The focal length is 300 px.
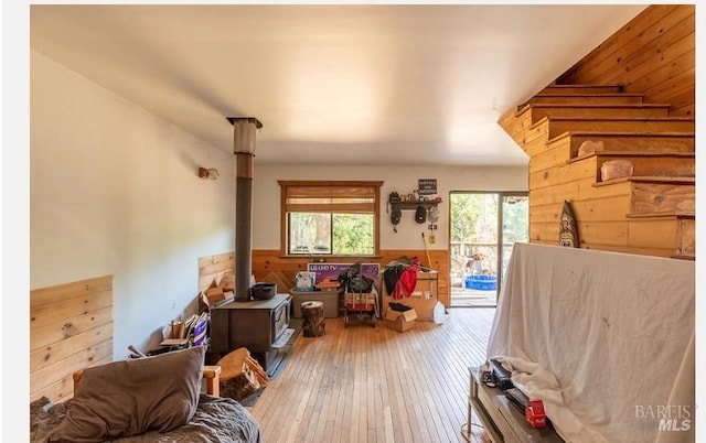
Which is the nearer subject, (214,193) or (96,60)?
(96,60)

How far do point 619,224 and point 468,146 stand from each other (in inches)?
106

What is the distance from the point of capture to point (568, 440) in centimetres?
134

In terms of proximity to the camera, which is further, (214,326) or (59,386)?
(214,326)

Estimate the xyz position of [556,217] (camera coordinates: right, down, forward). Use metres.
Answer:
(1.46, -0.03, 2.19)

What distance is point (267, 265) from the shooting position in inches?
221

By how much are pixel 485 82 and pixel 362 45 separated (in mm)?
1015

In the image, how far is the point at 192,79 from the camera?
2227 mm

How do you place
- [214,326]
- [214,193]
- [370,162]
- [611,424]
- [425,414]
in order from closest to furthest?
[611,424]
[425,414]
[214,326]
[214,193]
[370,162]

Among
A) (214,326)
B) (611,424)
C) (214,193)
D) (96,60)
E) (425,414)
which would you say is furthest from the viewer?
(214,193)

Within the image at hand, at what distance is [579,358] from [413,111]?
2232mm

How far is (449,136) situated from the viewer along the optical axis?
366 centimetres

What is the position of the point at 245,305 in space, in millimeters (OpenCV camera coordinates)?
(-1081, 848, 3057)

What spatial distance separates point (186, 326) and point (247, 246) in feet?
3.67

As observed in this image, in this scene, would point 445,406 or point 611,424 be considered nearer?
point 611,424

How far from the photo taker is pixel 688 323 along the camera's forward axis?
3.25 ft

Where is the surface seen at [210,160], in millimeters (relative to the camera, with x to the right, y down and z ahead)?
(-1988, -852, 4230)

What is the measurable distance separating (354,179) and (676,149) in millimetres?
4169

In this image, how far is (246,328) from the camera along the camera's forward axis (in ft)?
9.81

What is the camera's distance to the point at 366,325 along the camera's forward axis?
4.59m

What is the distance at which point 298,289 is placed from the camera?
16.8 feet

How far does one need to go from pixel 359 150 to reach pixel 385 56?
2.55m

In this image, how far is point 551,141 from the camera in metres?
2.22
